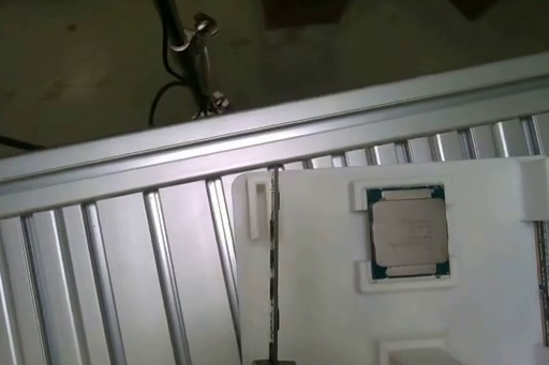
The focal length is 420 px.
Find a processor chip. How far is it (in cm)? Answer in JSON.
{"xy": [407, 215], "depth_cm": 24.1}
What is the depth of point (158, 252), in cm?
26.3
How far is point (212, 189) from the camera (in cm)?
26.4
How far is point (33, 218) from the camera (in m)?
0.262
